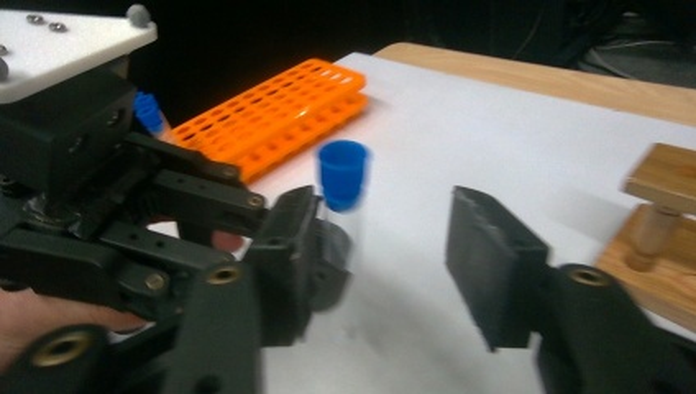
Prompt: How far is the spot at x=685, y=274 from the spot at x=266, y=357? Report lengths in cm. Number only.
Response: 25.2

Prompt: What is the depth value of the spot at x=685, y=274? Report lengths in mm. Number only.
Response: 196

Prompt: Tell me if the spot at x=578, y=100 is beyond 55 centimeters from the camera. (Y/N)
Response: N

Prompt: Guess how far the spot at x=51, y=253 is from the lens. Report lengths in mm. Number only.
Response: 114

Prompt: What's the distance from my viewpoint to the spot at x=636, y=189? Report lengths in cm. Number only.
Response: 16.5

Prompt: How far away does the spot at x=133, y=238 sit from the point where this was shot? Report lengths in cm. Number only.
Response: 13.2

